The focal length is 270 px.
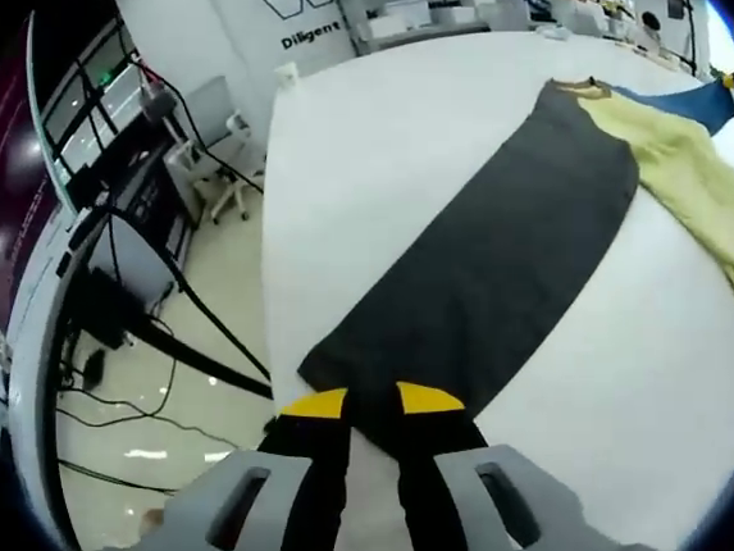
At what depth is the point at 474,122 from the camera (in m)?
0.25

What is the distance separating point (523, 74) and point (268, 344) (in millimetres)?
532

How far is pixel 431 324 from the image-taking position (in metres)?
0.14

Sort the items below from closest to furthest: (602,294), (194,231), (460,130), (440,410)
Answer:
1. (440,410)
2. (602,294)
3. (460,130)
4. (194,231)

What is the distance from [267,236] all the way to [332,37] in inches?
99.27

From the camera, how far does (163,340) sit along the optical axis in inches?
13.06

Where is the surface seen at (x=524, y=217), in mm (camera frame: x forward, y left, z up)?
(159, -106, 38)

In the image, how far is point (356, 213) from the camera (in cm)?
21.4

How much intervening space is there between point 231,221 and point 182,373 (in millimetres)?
1113

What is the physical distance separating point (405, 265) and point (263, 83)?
8.396ft

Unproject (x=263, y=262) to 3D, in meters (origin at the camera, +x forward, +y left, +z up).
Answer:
(0.218, 0.088, 0.011)

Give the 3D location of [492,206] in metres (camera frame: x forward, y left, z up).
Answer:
(0.172, -0.088, 0.047)

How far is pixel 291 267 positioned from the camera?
20.2 cm

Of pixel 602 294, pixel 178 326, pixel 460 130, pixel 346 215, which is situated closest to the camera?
pixel 602 294

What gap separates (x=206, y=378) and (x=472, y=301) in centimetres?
138.4

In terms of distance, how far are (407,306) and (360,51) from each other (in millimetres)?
2546

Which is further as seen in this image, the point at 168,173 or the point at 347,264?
the point at 168,173

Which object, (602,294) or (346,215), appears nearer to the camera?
(602,294)

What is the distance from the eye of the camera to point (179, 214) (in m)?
1.69

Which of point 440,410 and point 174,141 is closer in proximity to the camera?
point 440,410

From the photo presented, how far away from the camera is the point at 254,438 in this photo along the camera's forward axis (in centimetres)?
89.5

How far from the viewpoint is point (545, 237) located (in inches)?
5.72

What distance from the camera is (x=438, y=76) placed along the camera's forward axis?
37.5 centimetres
